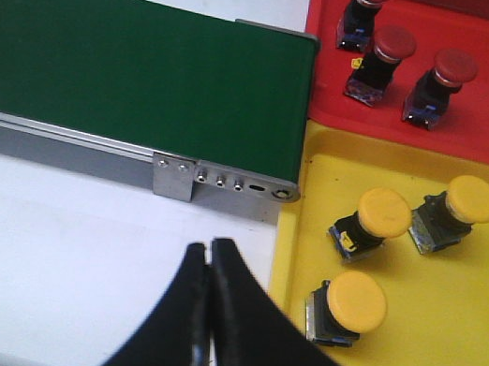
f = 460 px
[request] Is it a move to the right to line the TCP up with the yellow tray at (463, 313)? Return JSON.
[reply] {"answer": true}
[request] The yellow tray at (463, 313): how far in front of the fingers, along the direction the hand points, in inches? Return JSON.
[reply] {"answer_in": 8.0}
